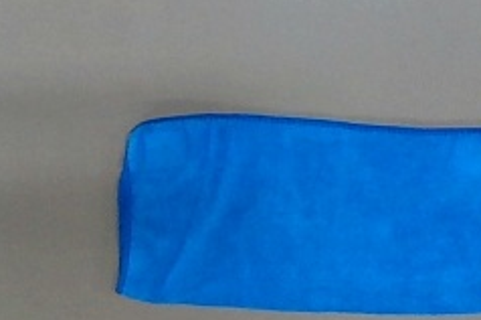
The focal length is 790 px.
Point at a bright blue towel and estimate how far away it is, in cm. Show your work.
Pixel: (253, 213)
Edge pixels: (331, 122), (331, 310)
Span in the image = 310 - 122 = 188 px
Physical span ≈ 15.0 cm
Depth = focal length × physical span / span in the image = 790 × 15.0 / 188 = 63.0 cm
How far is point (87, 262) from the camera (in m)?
0.618
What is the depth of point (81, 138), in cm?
60.6
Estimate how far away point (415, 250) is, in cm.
60.4
